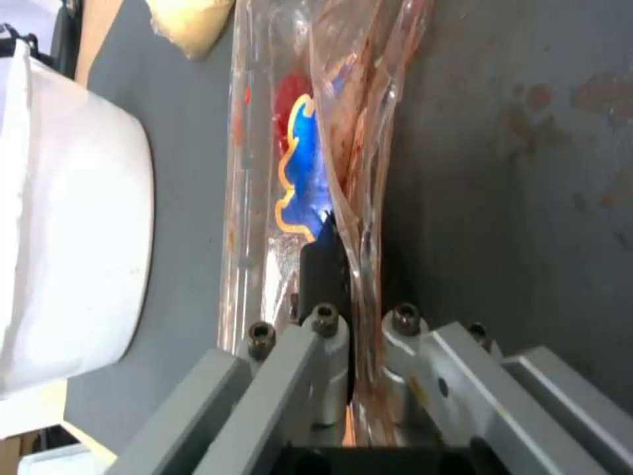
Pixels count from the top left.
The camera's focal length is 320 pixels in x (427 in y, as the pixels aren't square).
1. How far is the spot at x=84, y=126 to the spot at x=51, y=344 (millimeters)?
approx. 122 mm
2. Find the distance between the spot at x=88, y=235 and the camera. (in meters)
approx. 0.226 m
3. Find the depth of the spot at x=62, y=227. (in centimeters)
approx. 21.2 cm
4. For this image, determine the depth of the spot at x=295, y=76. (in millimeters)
approx. 158 mm
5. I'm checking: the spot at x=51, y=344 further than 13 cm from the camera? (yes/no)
yes
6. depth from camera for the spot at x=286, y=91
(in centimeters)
approx. 16.0 cm
